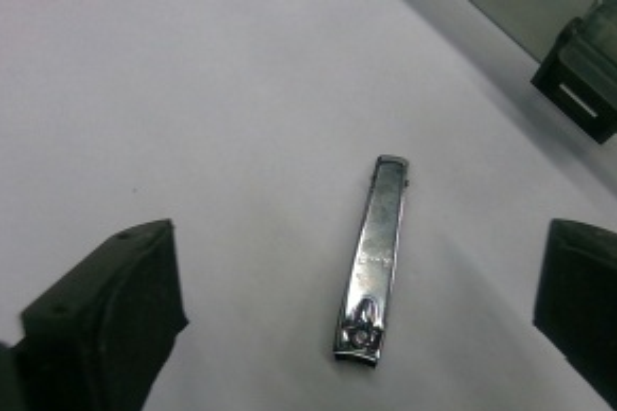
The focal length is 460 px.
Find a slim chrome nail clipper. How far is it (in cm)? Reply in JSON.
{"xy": [369, 263], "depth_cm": 11.9}
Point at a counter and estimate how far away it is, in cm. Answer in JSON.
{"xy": [90, 117], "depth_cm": 13.8}
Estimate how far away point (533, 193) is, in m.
0.13
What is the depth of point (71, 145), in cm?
13.6
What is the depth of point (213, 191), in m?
0.13
